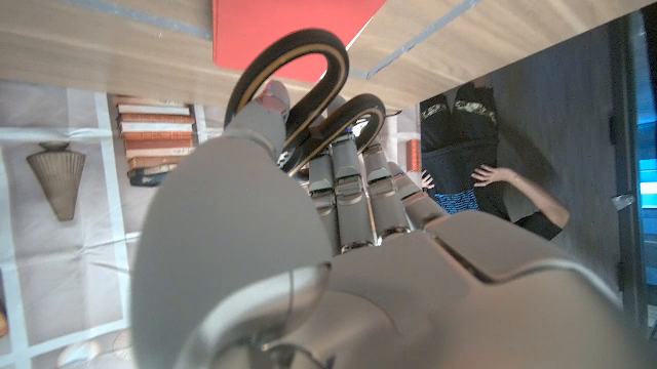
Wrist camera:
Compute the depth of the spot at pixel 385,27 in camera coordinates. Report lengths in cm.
31.3
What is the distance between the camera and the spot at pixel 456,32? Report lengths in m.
0.331
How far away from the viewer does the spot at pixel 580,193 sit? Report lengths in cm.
115.5
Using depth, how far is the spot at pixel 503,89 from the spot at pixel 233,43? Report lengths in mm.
1636
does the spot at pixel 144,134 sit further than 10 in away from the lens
Yep.
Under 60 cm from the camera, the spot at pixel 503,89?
Nope.
